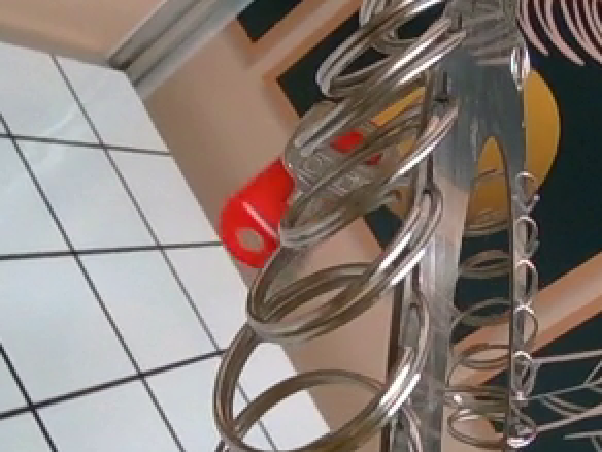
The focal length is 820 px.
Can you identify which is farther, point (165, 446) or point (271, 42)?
point (271, 42)

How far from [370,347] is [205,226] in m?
0.193

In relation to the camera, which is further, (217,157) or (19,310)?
(217,157)

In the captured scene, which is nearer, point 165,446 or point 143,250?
point 165,446

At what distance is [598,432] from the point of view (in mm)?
669

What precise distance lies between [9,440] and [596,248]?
47.5 centimetres

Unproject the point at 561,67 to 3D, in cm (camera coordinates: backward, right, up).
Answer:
(-68.5, 22.2, 13.5)

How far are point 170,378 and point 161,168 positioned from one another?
236 mm

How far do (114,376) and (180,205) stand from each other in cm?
23.4

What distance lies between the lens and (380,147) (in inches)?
3.47

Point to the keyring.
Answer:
(411,246)

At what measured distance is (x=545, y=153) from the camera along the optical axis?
2.269 feet

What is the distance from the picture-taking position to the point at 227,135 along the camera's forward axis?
0.830m

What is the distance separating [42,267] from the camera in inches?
21.94

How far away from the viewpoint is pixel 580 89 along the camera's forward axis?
678 mm

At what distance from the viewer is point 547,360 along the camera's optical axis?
2.265 feet

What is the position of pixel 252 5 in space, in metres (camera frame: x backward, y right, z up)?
(-0.819, -0.046, 0.215)

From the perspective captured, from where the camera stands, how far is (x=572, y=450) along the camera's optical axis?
0.679 m
